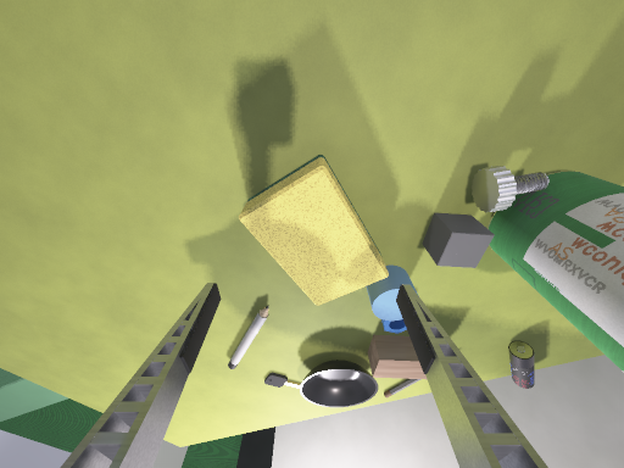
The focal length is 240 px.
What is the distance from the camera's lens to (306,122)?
0.147m

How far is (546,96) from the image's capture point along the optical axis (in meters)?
0.139

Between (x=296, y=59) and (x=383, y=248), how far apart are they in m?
0.144

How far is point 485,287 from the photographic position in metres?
0.221

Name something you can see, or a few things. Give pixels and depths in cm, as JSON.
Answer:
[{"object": "cap", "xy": [388, 294], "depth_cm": 18.7}, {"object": "pen", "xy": [249, 336], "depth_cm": 24.7}, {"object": "block", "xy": [456, 240], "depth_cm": 15.9}, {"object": "sponge", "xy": [315, 233], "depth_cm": 15.7}, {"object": "bowl", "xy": [338, 384], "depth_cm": 31.0}, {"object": "bolt", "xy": [501, 187], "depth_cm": 14.0}]

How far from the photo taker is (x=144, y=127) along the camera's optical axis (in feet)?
0.487

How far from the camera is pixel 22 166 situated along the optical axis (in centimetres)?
16.2

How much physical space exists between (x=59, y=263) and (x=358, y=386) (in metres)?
0.340

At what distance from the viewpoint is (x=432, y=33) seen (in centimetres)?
12.4

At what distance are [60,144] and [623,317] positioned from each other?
0.316 meters

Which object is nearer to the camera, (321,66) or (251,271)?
(321,66)

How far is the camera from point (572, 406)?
474 millimetres

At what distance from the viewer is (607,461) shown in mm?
409

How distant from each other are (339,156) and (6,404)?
1411mm

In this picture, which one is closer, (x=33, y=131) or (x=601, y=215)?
(x=601, y=215)

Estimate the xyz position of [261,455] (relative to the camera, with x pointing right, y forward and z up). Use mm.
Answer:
(-413, 1939, -1805)

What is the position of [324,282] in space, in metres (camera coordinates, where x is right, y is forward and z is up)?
(0.010, 0.181, -0.037)
